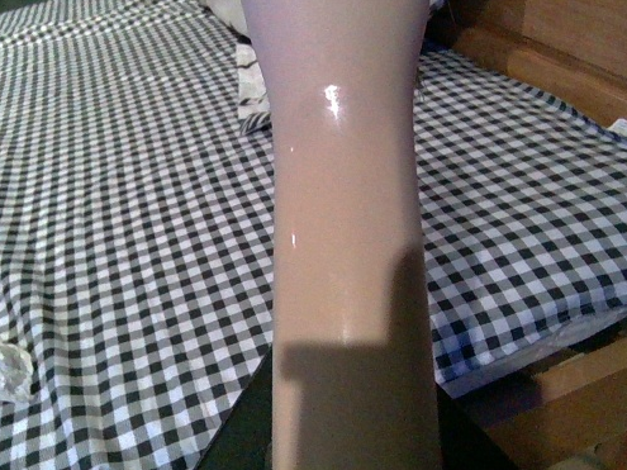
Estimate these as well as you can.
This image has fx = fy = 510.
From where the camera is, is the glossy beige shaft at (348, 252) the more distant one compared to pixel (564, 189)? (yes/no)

No

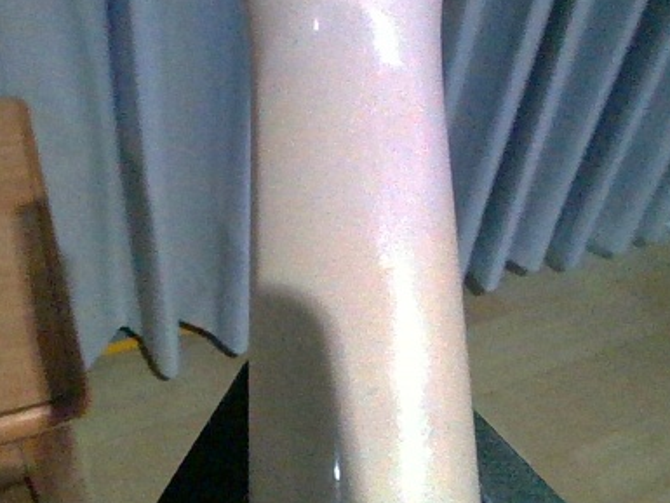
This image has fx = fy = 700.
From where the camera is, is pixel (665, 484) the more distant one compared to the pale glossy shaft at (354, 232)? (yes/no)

Yes

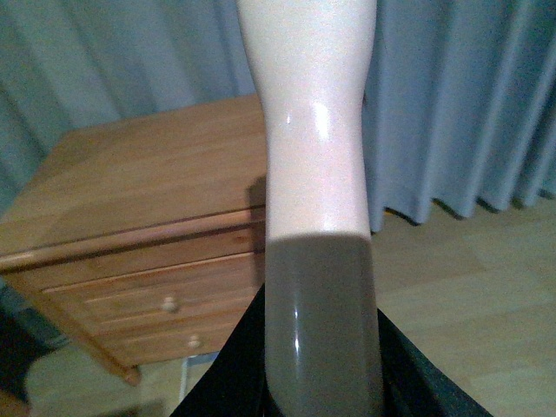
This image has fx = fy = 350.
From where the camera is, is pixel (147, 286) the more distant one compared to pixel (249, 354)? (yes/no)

Yes

